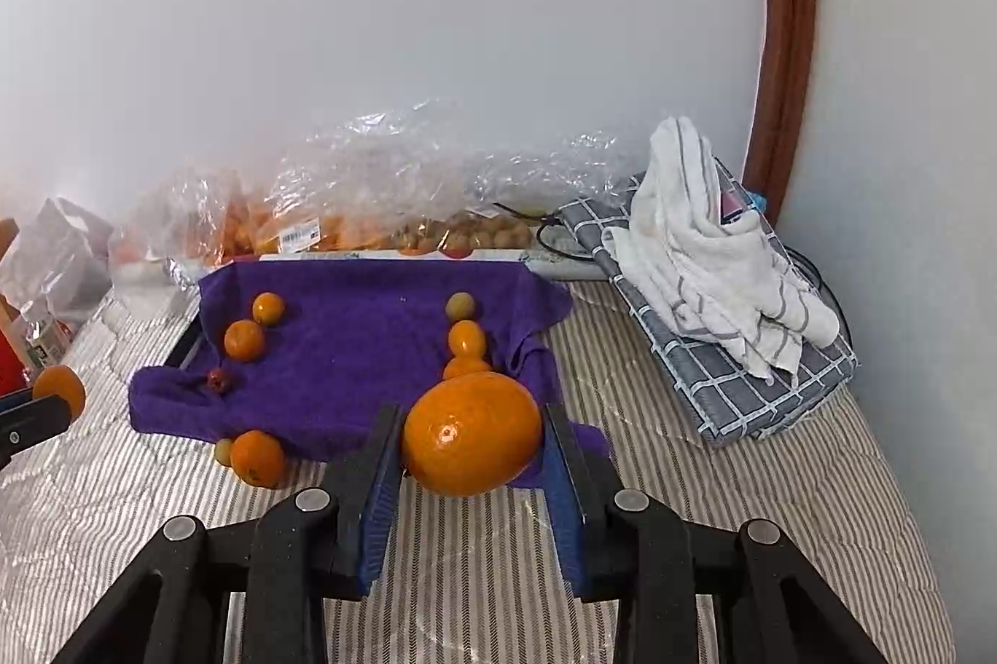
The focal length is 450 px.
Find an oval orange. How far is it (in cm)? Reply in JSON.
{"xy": [472, 431], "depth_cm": 10.0}
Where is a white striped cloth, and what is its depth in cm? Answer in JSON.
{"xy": [468, 648], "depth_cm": 20.2}
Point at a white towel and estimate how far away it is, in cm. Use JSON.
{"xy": [719, 283], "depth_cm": 33.5}
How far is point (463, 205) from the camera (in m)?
0.50
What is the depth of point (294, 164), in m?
0.51
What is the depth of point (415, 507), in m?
0.28
